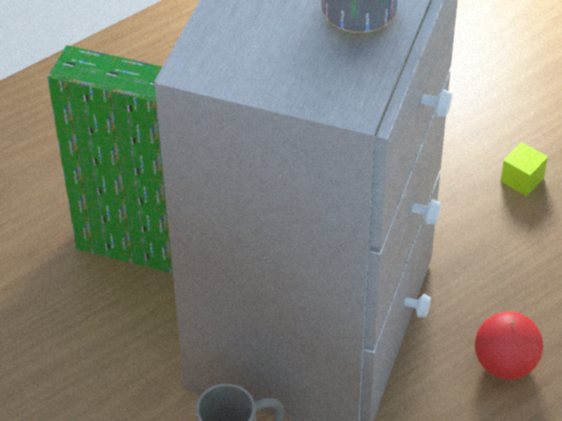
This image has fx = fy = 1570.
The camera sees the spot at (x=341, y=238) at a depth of 1.56 m.
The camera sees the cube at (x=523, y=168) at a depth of 2.04 m.
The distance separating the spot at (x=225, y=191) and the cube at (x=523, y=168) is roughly 0.60 m.
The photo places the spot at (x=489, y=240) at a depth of 2.02 m.
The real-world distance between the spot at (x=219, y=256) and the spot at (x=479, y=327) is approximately 0.42 m.
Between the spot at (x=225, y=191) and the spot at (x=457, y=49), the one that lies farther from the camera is the spot at (x=457, y=49).
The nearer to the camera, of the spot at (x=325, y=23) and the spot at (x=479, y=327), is the spot at (x=325, y=23).
